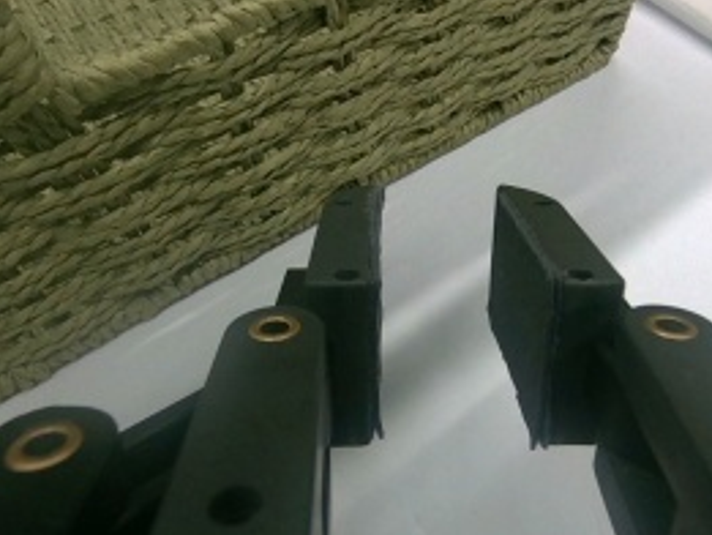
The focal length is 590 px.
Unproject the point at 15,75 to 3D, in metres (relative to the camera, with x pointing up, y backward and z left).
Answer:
(0.029, -0.092, 0.051)

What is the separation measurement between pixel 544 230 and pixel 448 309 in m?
0.06

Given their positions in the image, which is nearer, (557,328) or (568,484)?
(557,328)

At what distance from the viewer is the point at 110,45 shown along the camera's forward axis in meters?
0.22

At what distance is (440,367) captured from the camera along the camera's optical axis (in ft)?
0.46

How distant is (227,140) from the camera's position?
12.8cm

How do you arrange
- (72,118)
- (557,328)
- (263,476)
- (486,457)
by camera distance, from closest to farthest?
1. (263,476)
2. (557,328)
3. (72,118)
4. (486,457)

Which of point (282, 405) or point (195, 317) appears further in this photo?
point (195, 317)

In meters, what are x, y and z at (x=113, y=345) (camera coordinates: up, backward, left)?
(-0.019, -0.150, 0.059)

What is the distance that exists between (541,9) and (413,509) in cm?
13.5

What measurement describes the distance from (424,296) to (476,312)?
0.55 inches

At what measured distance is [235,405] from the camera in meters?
0.07

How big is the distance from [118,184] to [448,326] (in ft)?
0.27

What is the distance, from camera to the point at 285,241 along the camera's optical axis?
0.16 meters

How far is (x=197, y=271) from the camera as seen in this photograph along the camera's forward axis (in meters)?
0.15

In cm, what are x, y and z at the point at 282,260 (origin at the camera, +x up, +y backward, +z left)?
(0.2, -16.1, 1.9)

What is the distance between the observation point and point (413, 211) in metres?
0.17

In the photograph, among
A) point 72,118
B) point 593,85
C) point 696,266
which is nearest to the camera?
point 72,118

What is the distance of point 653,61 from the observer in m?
0.20

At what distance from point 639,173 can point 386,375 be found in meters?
0.10

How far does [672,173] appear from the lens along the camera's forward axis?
170mm

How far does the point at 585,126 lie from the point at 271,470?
0.17 metres

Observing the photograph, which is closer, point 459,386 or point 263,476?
point 263,476
